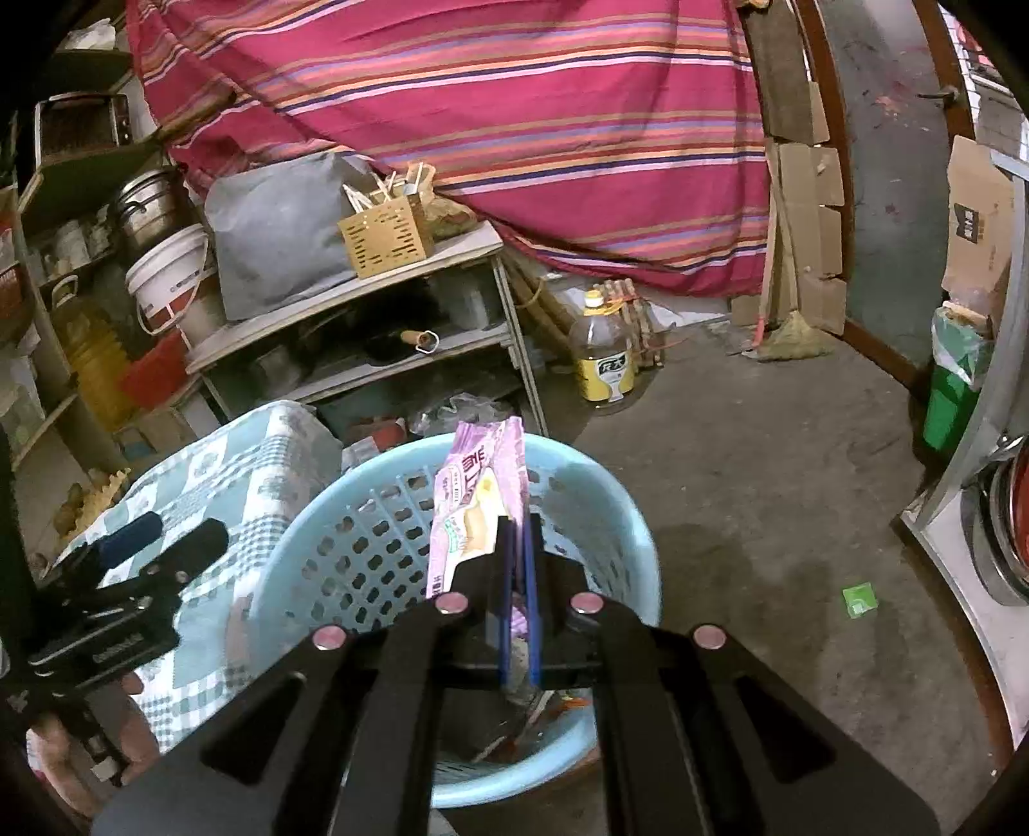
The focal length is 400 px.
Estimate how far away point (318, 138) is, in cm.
76.1
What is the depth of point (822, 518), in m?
0.645
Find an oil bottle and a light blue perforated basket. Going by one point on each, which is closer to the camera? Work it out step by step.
Oil bottle: at (598, 341), depth ~ 99.3 cm
Light blue perforated basket: at (352, 561), depth ~ 28.7 cm
Comparison: 28.7 < 99.3
Answer: light blue perforated basket
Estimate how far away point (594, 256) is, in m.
1.082
